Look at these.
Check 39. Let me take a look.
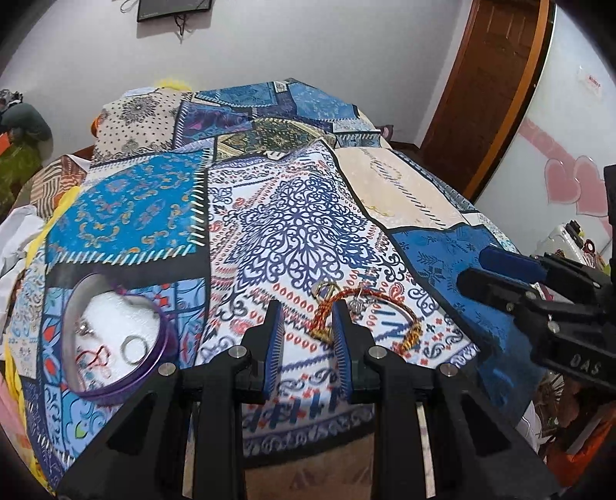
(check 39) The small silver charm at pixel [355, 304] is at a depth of 15.1cm.
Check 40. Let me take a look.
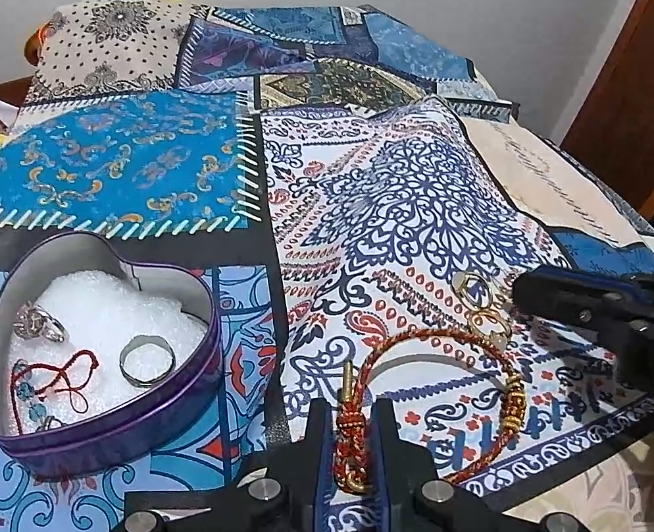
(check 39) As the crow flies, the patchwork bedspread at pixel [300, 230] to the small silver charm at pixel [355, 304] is 7.0cm.
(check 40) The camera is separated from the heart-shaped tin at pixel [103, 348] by 13.5cm.
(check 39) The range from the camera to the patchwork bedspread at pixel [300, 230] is 18.2cm.
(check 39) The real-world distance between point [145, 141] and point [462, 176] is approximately 195.8cm.
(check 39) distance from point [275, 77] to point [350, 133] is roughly 102.3cm
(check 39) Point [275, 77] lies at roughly 116.6cm from the camera.
